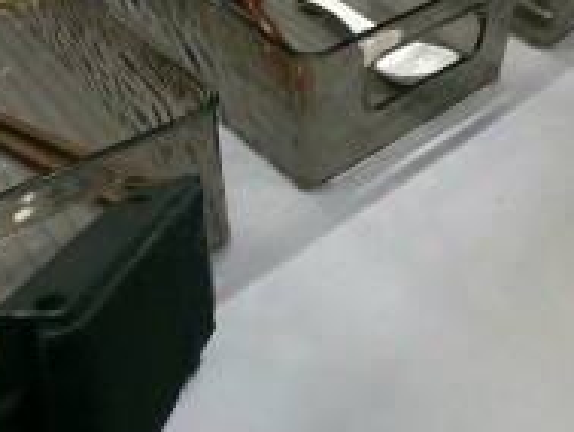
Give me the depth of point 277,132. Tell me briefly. The depth at point 277,132 is 12.0in.
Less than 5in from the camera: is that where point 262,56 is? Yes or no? no
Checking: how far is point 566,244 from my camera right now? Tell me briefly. The z-distance from the camera to point 566,244 is 11.2in.
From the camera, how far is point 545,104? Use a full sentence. From where the picture was taken, point 545,104 is about 13.9in away.
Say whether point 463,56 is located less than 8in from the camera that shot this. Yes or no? no
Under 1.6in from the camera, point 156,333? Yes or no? no
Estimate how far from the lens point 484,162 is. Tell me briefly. The estimated depth of point 484,162 from the camera is 12.7in.
